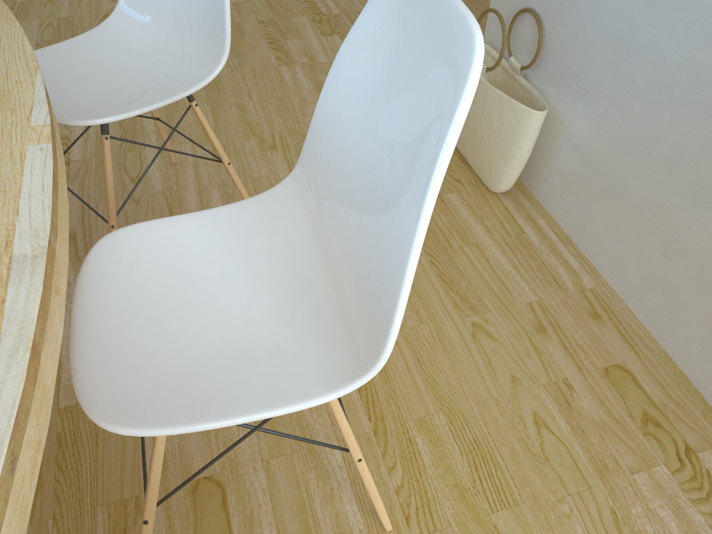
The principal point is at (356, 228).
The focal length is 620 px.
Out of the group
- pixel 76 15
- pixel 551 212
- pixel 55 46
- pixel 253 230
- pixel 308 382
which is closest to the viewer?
pixel 308 382

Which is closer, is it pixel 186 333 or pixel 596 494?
pixel 186 333

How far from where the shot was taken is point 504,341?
4.73 feet

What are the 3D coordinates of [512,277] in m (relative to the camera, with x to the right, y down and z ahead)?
(0.41, 0.13, 1.60)

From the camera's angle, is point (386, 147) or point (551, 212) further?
point (551, 212)

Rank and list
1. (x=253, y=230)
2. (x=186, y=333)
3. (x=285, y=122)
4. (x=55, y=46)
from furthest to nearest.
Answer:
(x=285, y=122) → (x=55, y=46) → (x=253, y=230) → (x=186, y=333)

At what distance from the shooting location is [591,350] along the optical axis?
56.2 inches

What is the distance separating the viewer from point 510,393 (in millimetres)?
1333

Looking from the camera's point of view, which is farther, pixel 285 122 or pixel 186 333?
pixel 285 122

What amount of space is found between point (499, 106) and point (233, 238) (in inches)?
38.4

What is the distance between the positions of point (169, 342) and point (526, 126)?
1.14 metres

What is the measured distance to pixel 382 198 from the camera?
0.81m

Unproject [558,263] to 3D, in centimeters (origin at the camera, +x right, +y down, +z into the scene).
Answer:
(54, 9, 164)

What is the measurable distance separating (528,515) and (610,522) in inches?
5.9

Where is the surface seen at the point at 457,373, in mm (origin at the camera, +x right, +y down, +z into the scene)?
(225, 322, 1370)

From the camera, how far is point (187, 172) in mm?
1891

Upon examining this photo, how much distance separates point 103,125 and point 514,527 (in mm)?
1145

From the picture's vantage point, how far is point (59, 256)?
25.0 inches

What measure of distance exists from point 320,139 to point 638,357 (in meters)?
0.95

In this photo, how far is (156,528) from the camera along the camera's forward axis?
1100 mm

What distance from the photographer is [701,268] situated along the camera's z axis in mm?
1283

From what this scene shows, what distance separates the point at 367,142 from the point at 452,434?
70cm

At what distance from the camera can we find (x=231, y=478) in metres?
1.17
